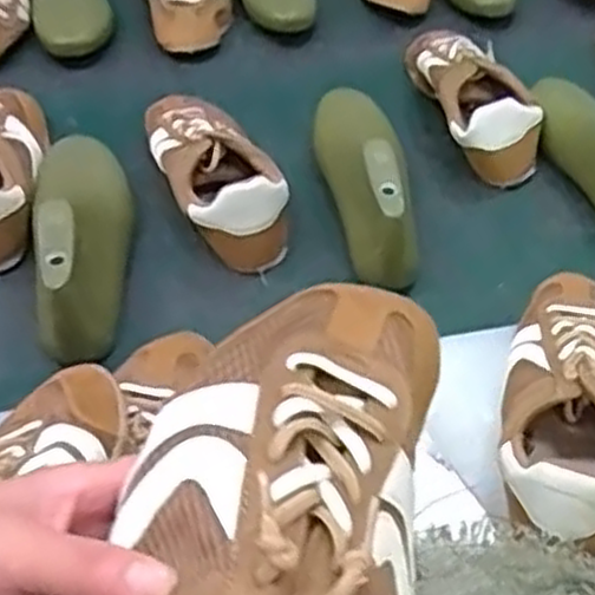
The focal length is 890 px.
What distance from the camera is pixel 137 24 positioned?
44.86 inches

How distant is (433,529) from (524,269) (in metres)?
0.38

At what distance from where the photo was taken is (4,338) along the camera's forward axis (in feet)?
2.51

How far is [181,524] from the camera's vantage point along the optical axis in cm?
28.9

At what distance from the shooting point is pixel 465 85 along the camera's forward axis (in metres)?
0.93

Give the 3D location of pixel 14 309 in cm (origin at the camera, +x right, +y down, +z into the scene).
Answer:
(-24.2, 1.2, 79.5)

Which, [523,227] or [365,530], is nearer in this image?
[365,530]

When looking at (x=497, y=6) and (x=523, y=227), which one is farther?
(x=497, y=6)

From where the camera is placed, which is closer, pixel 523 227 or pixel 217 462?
pixel 217 462

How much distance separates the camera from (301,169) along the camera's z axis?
36.71 inches

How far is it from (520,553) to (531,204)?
1.595 ft

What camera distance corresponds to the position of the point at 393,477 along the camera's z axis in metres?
0.32

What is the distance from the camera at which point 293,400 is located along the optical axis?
310 millimetres

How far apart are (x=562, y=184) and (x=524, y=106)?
89 mm

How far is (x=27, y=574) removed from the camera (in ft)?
0.90

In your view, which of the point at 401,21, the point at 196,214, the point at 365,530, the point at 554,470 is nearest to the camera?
the point at 365,530

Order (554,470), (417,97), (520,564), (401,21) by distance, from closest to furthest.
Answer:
1. (520,564)
2. (554,470)
3. (417,97)
4. (401,21)

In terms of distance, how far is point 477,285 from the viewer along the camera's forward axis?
800 millimetres

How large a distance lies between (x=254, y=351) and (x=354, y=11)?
92.6cm

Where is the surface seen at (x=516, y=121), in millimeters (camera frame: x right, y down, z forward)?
(220, -177, 886)

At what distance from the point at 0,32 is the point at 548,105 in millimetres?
615

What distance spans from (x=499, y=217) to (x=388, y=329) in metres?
0.53

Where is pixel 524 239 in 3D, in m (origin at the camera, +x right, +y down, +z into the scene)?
(0.212, -0.055, 0.818)
